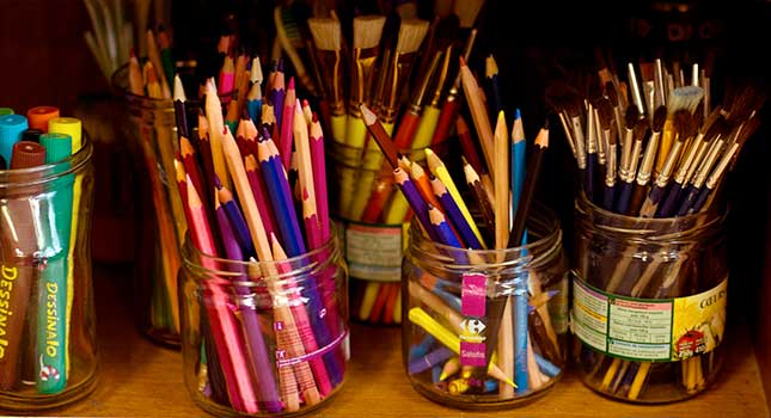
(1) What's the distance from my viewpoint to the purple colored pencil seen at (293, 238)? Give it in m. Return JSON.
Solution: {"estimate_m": 1.080}
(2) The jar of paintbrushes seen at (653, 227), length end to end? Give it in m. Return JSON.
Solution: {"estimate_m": 0.199}
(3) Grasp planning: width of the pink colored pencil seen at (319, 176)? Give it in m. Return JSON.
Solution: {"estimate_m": 0.007}
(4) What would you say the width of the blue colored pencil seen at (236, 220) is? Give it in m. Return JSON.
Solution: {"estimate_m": 0.008}
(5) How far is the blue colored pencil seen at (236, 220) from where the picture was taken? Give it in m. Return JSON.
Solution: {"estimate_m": 1.059}
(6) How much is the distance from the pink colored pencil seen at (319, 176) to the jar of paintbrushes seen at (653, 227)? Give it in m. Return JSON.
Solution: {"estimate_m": 0.194}
